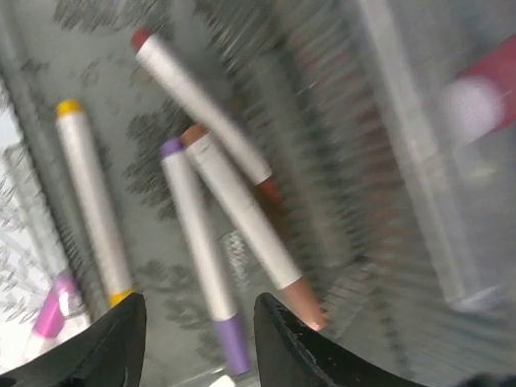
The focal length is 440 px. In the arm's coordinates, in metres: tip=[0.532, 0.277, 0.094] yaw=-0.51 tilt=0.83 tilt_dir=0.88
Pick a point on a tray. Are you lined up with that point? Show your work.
Tray: at (101, 62)
Going straight down, the gripper lands at: (169, 272)
Offset right in the image ≈ -0.034 m
Offset up in the image ≈ 0.106 m
Image right, in the arm's axes = (cos(yaw), sin(yaw)) = (cos(-0.51), sin(-0.51)) = (0.873, -0.488)
Image up, in the arm's axes = (-sin(yaw), cos(yaw)) = (0.488, 0.873)
Move = offset right × image right + offset up × image up = -0.034 × (0.873, -0.488) + 0.106 × (0.488, 0.873) = (0.022, 0.109) m
Goal = tip + move = (0.532, 0.277) + (0.022, 0.109) = (0.554, 0.386) m
Length of the move = √(0.022² + 0.109²) = 0.111 m
Lined up (within 0.02 m)? 0.111 ≥ 0.02, so no
